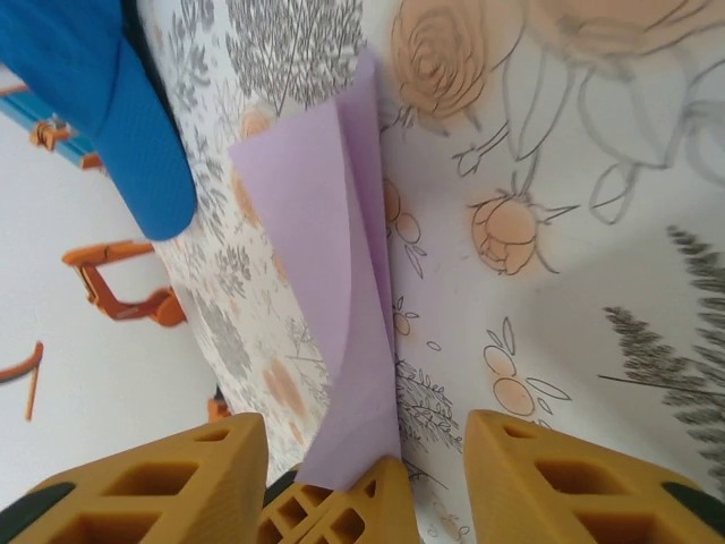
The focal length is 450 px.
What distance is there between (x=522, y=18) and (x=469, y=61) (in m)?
0.013

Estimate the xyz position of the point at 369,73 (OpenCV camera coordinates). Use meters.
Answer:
(0.002, -0.048, 0.109)

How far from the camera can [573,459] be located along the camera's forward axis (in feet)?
0.235

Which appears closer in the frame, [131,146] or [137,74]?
[137,74]

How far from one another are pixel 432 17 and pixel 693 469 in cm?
9.8

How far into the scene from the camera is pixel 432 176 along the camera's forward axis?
4.15 inches

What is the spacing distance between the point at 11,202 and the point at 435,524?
0.672 meters

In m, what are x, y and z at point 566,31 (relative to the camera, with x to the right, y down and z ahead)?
(0.031, -0.037, 0.068)

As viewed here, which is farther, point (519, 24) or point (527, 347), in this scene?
point (527, 347)

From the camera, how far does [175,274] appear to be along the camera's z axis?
536mm

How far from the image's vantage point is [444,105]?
0.308ft

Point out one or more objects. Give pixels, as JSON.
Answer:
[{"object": "paper", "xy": [329, 261]}]

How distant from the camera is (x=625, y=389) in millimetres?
85

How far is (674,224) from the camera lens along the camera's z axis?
0.219 feet

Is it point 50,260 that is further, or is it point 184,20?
point 50,260

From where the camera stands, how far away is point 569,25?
67 mm

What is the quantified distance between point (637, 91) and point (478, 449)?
0.216ft

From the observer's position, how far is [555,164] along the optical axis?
7.9cm
